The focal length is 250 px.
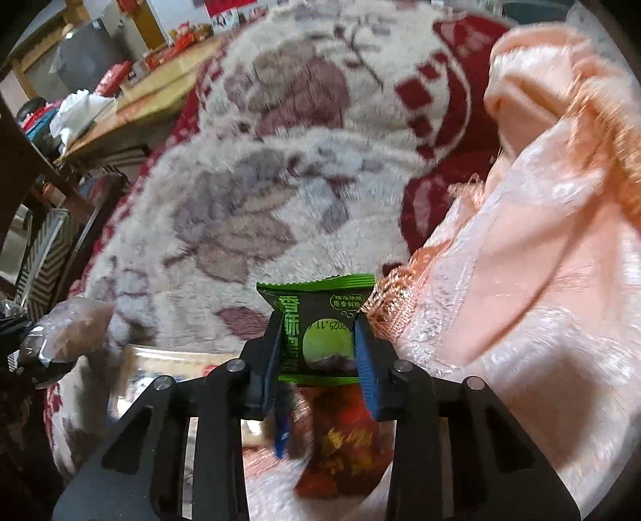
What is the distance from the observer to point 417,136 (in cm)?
20.0

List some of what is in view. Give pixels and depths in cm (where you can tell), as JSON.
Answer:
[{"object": "small green snack packet", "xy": [321, 321], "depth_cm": 10.9}, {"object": "pink satin cloth", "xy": [541, 281]}]

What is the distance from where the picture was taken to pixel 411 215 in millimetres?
180

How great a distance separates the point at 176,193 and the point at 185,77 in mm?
489

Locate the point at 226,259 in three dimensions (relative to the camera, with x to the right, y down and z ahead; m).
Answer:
(-0.069, -0.002, 0.177)

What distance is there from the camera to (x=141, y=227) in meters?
0.205

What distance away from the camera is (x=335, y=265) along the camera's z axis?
17.1 cm

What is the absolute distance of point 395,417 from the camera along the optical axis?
0.064m

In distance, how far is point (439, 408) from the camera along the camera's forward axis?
0.064m

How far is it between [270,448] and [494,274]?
0.146 m

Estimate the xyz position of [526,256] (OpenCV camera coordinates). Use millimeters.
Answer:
(99, -3, 87)

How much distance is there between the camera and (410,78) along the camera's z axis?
0.171m

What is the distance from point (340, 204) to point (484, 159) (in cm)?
15.0

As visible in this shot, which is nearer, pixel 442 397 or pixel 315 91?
pixel 442 397

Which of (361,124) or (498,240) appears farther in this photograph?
(361,124)

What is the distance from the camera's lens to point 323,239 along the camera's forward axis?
7.08 inches

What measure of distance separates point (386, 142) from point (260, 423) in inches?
9.84
